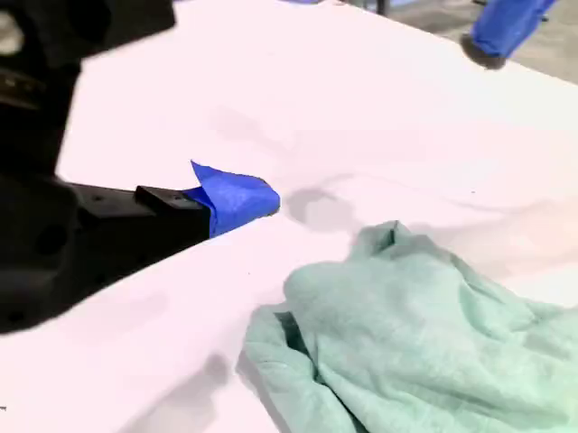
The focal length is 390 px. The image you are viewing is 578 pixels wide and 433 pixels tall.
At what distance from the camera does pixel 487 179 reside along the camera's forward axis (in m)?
0.272

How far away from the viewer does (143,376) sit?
16.4 cm

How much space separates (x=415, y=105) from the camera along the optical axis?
0.361m

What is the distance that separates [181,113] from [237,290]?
21.3 centimetres

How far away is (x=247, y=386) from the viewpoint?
16.1cm

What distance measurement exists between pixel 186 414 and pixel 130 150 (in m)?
0.213

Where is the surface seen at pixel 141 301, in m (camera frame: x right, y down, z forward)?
(-0.082, 0.050, 0.192)

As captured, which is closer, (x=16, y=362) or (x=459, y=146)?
(x=16, y=362)

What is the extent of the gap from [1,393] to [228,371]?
0.088m

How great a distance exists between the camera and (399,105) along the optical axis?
361mm

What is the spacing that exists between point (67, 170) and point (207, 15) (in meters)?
0.392

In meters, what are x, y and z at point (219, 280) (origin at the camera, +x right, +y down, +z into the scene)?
(-0.046, 0.041, 0.201)

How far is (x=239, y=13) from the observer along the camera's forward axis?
1.857ft

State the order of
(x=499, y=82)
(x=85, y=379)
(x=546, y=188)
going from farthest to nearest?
(x=499, y=82)
(x=546, y=188)
(x=85, y=379)

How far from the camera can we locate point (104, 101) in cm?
35.2

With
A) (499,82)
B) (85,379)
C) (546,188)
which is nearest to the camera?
(85,379)

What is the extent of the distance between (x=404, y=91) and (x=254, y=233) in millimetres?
244

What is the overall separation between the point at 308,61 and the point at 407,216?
27.6cm

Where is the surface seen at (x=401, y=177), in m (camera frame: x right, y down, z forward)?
(0.065, -0.024, 0.273)

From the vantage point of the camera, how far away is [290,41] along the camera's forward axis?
484mm

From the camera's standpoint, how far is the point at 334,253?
0.216m

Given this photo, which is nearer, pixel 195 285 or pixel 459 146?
pixel 195 285

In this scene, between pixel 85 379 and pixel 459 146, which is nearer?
pixel 85 379
